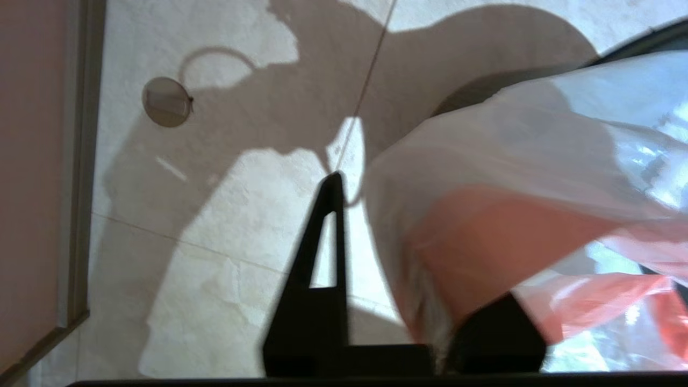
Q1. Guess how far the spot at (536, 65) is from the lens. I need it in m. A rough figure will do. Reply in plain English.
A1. Around 0.38 m.

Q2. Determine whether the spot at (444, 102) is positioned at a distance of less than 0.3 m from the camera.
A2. No

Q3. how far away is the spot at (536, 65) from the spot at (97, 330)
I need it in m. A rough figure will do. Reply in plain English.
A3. I get 0.72 m.

